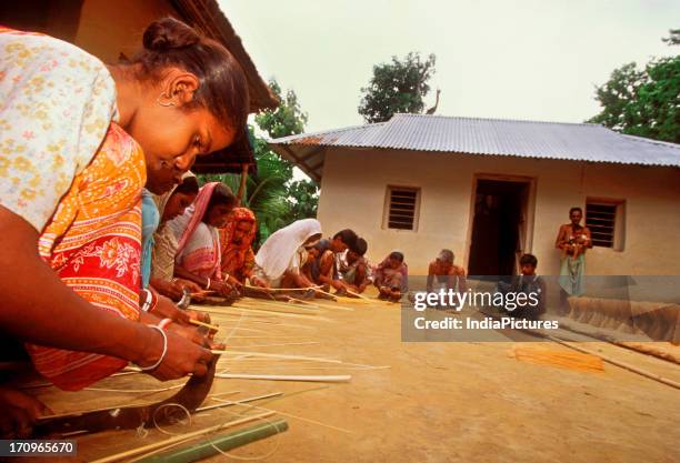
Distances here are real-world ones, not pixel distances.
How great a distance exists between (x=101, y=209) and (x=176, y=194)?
1.92 m

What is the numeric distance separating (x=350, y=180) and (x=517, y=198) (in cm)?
526

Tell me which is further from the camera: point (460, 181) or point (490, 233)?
point (490, 233)

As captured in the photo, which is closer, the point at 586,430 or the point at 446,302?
the point at 586,430

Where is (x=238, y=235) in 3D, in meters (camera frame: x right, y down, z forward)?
(-1.12, 0.05, 4.57)

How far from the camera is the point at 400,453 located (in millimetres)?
1059

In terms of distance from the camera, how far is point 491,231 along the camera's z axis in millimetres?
12836

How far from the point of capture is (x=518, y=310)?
5.54m

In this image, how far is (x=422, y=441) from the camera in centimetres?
115

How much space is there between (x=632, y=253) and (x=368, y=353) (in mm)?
8278

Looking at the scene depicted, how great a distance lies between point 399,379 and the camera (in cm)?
179

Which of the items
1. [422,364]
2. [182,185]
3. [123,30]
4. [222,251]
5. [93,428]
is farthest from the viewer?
[222,251]

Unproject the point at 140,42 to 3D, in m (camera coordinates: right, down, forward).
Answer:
(-0.53, -0.50, 1.10)

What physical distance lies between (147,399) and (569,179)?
919cm

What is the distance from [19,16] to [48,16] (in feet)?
0.83

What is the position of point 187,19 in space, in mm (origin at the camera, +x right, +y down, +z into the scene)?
(-1471, -2044, 4012)

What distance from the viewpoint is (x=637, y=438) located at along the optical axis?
1.36 metres

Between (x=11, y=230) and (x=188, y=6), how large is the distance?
11.9 ft

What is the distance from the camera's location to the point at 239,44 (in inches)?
161

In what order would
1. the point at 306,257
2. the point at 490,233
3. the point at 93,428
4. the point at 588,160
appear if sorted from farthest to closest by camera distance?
the point at 490,233 > the point at 588,160 > the point at 306,257 > the point at 93,428

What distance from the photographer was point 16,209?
0.62 meters

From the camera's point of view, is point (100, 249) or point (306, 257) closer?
point (100, 249)

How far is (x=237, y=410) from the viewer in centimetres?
125
